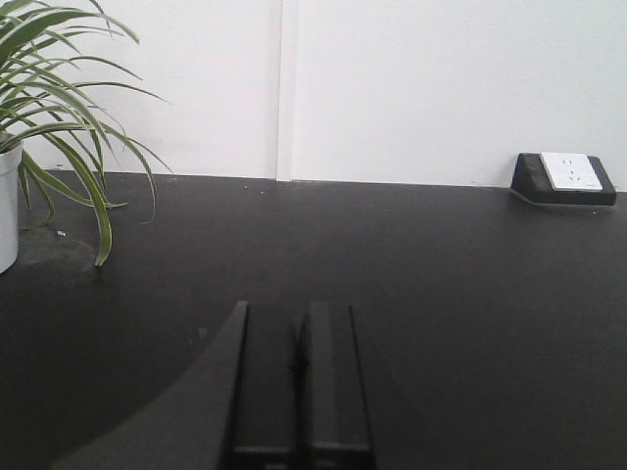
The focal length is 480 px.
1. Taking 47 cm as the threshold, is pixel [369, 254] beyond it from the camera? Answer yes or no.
yes
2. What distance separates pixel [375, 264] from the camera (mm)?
581 mm
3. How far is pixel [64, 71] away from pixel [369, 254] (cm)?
59 cm
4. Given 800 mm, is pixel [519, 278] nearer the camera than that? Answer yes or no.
yes
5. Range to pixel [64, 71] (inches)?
32 in
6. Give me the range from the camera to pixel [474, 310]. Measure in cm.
49 cm
